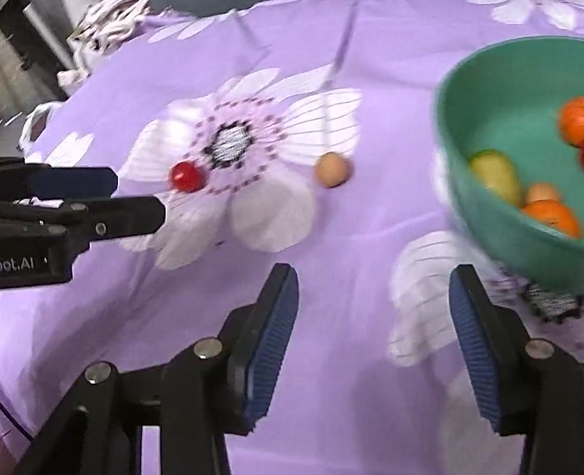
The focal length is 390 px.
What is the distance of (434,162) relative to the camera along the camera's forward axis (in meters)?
0.239

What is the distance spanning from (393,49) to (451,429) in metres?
0.382

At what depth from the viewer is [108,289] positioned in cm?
27.6

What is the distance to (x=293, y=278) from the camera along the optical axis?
0.395 feet

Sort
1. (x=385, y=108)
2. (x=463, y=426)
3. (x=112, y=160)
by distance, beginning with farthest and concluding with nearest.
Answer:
(x=112, y=160), (x=385, y=108), (x=463, y=426)

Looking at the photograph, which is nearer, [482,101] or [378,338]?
[378,338]

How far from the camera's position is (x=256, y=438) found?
6.81 inches

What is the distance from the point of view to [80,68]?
0.735 m

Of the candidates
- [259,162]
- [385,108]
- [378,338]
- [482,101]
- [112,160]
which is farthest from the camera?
[112,160]

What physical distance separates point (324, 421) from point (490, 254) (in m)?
0.126

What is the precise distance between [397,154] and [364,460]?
20.1cm

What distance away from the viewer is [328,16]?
47.5cm

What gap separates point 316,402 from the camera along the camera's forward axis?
0.185m

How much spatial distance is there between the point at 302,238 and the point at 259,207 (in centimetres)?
5.0

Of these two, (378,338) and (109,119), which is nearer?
(378,338)

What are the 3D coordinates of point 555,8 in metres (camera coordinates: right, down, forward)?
(0.324, -0.285, 0.344)

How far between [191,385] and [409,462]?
11.7 centimetres

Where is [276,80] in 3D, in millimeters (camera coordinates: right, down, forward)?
(-20, -156, 374)

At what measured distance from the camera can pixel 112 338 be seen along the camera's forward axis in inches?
9.56

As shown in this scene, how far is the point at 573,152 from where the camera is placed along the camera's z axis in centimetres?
23.7

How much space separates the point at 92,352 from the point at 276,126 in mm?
234

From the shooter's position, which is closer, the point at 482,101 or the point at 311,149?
the point at 482,101

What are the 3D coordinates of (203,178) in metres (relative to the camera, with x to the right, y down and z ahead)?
(-0.079, -0.050, 0.339)
